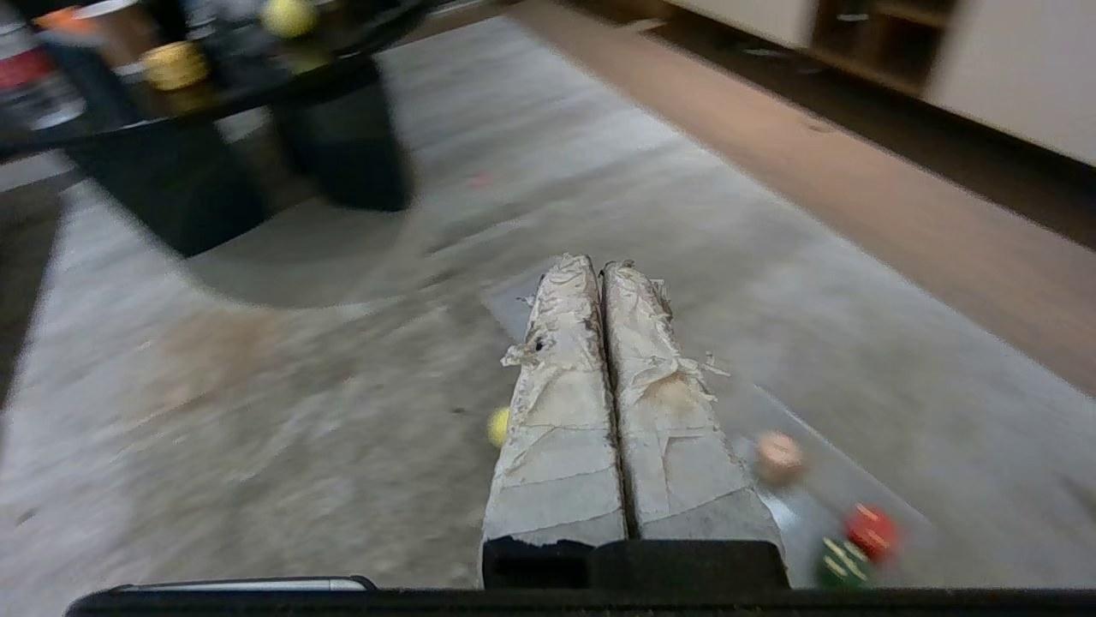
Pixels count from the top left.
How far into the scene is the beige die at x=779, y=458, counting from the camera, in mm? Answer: 707mm
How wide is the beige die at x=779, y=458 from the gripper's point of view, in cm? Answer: 5.8cm
